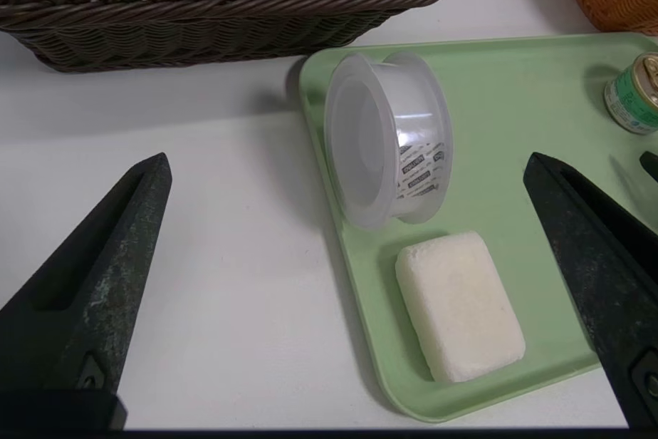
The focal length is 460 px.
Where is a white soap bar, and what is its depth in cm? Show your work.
Position in the image: (454, 295)
Opposite edges: (434, 239), (484, 373)
Size in the image = √((484 − 434)² + (373 − 239)²) = 143 px
Physical size ≈ 8.3 cm
Distance = focal length × physical size ÷ size in the image = 460 × 8.3 ÷ 143 = 26.7 cm
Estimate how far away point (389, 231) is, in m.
0.32
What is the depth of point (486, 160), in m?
0.36
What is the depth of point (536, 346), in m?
0.31
